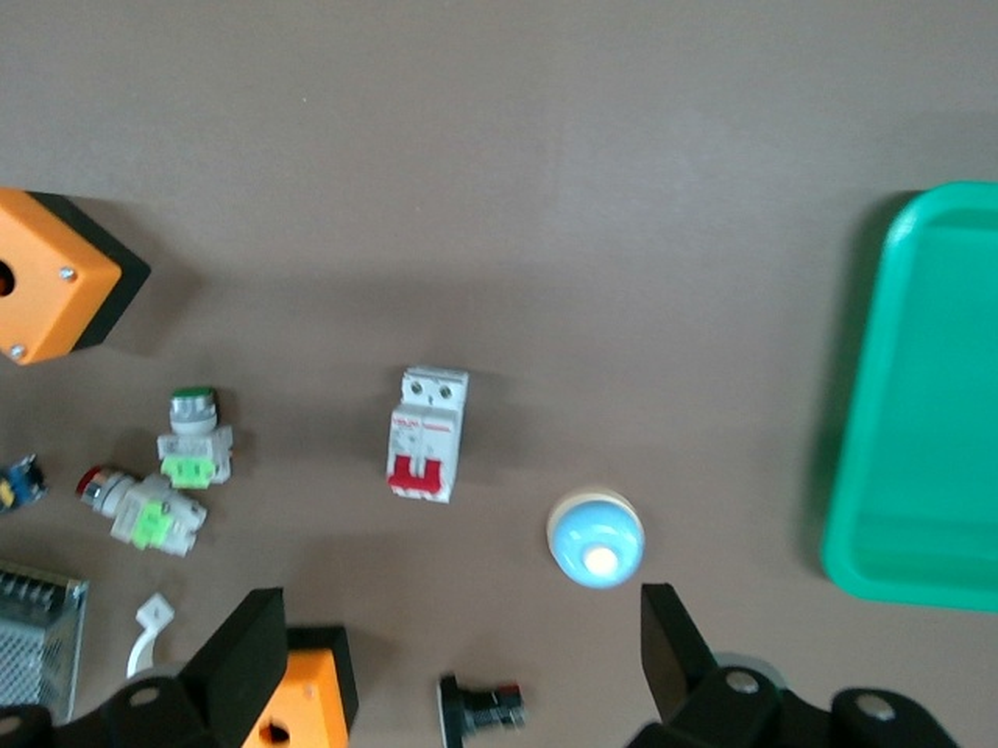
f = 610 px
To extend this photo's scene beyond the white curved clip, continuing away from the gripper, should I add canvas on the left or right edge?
left
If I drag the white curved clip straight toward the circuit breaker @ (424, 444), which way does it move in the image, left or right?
right
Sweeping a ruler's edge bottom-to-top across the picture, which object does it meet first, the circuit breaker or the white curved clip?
the white curved clip
